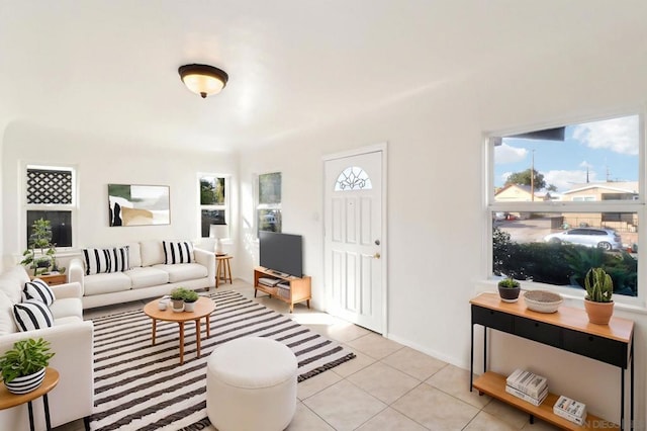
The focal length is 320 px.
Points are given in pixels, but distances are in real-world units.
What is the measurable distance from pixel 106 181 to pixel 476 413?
5477 mm

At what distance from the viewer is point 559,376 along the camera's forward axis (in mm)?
2225

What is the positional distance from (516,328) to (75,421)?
304 centimetres

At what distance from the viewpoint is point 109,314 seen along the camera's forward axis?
411cm

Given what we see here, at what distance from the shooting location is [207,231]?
5988mm

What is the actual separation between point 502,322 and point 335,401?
133 centimetres

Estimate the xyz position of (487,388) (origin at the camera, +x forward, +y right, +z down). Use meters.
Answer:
(2.31, 1.19, 1.25)

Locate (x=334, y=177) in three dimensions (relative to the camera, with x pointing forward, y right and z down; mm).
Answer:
(4027, 135, -480)

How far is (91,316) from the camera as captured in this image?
4.04 metres

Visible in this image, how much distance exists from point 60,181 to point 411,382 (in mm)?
5321

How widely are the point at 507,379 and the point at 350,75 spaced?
262cm

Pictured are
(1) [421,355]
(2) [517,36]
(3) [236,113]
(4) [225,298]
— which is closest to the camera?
(2) [517,36]

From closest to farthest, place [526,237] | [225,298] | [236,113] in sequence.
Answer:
[526,237] → [236,113] → [225,298]

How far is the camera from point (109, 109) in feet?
11.7

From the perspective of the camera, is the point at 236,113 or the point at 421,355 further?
the point at 236,113

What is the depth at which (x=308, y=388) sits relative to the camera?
8.24 feet

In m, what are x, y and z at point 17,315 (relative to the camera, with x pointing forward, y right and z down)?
(2.18, -2.10, 0.68)

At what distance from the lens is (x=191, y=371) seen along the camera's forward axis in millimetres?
2715

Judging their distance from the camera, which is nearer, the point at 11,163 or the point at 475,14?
the point at 475,14

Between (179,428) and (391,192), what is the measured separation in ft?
8.65

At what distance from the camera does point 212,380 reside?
202 centimetres

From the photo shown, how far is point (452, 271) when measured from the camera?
2.83m

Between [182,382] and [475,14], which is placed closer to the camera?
[475,14]
